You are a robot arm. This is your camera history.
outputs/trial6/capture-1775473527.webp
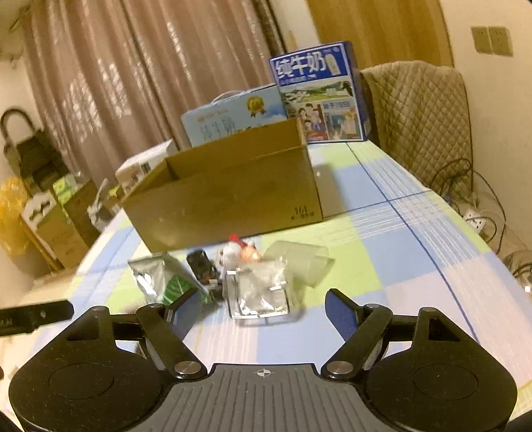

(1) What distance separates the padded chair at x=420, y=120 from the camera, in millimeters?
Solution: 690
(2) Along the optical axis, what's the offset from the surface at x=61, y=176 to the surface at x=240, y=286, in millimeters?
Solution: -1306
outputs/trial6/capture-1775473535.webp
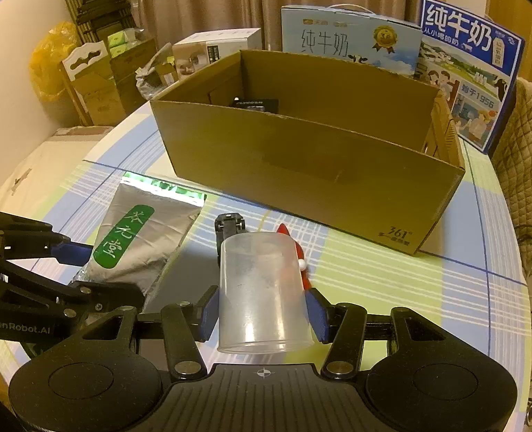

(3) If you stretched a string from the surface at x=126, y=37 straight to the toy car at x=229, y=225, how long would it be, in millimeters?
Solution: 1409
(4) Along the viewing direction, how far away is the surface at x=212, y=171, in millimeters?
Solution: 312
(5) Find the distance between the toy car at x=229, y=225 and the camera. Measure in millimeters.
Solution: 271
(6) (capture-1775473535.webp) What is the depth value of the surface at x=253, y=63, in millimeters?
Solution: 386
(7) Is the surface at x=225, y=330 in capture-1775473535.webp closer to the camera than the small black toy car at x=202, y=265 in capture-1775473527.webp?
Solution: Yes
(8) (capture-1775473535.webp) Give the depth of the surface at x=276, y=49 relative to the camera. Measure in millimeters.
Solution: 1250
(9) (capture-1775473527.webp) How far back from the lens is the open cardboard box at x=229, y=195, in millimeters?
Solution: 392
